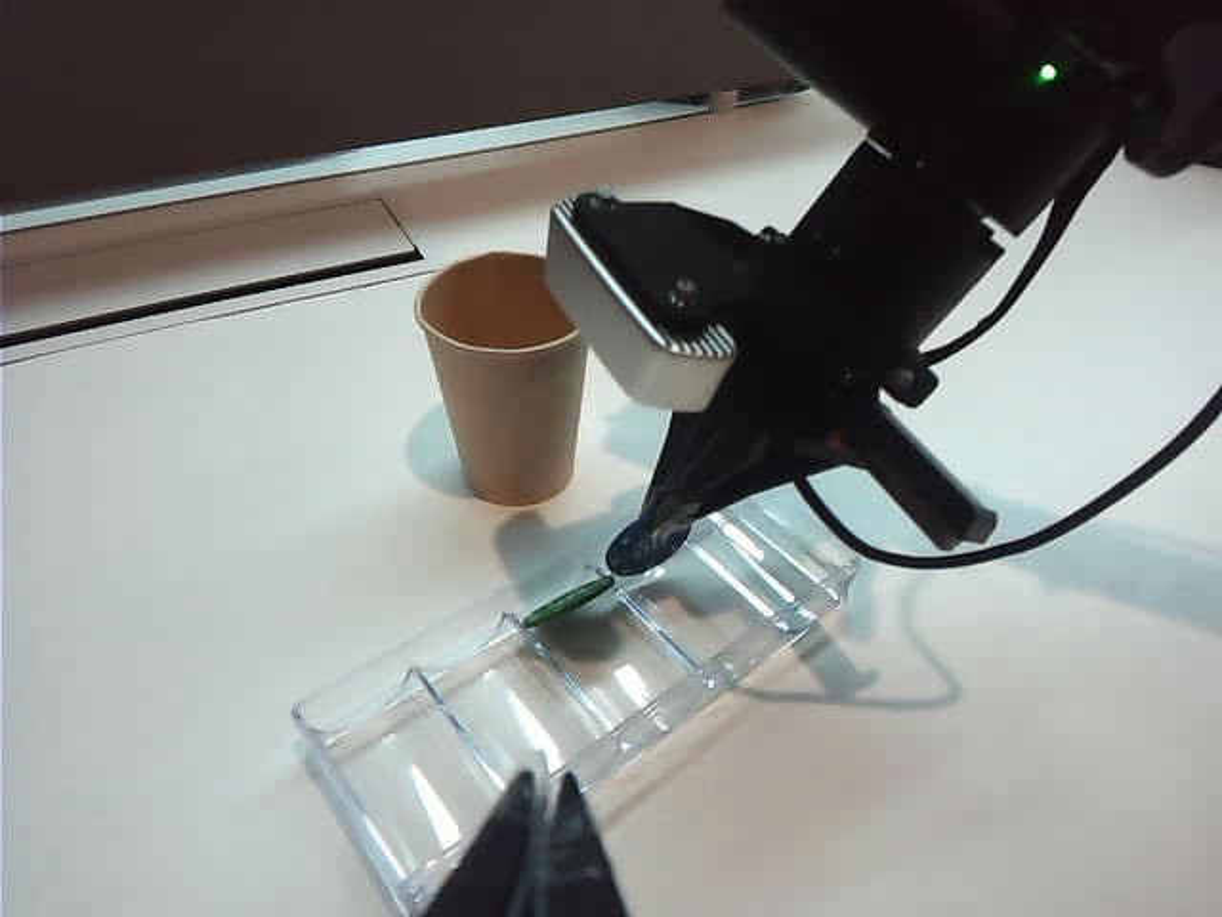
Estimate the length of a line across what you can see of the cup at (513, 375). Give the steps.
Real size ~ 10.9 cm
Edge pixels: (477, 256), (550, 495)
Apparent size = sqrt((550 - 477)**2 + (495 - 256)**2) = 250 px
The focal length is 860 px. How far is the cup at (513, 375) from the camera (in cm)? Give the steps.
Depth = focal length * real size / apparent size = 860 * 10.9 / 250 = 37.5 cm
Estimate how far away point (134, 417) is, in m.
0.425
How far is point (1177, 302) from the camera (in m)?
0.545
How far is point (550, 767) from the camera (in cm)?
29.5
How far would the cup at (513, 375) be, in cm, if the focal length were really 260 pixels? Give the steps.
Depth = focal length * real size / apparent size = 260 * 10.9 / 250 = 11.3 cm
